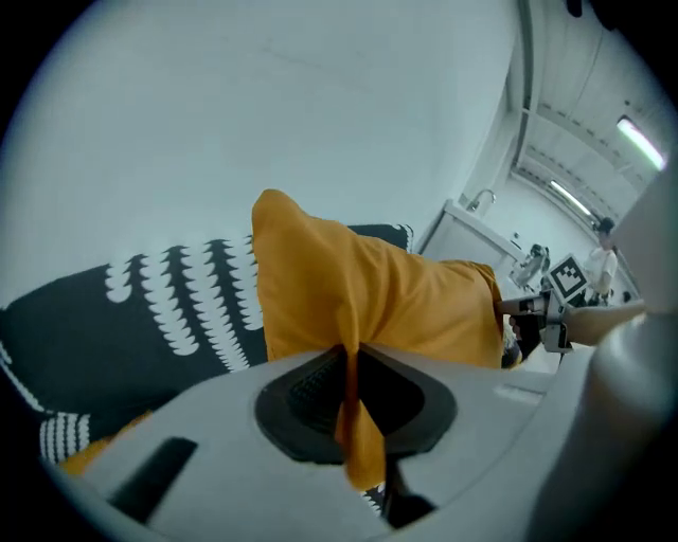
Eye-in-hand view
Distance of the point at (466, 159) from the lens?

595 mm.

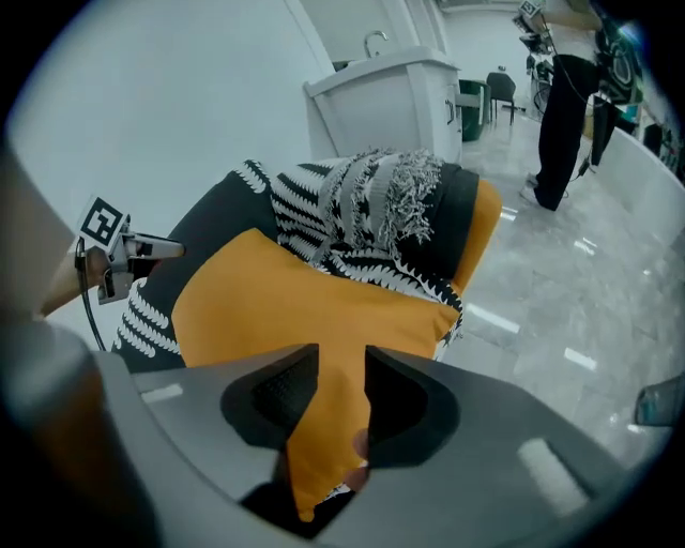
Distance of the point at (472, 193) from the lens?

173 mm.

